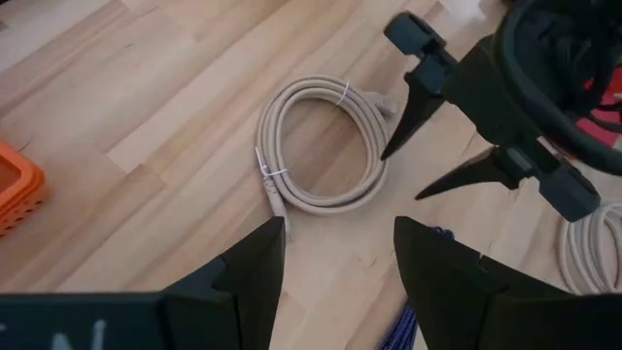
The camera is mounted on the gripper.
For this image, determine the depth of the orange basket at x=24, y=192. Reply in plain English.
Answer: In camera coordinates, the orange basket has a depth of 16.7 cm.
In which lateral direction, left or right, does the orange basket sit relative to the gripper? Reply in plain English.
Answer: Relative to my fingers, the orange basket is on my left.
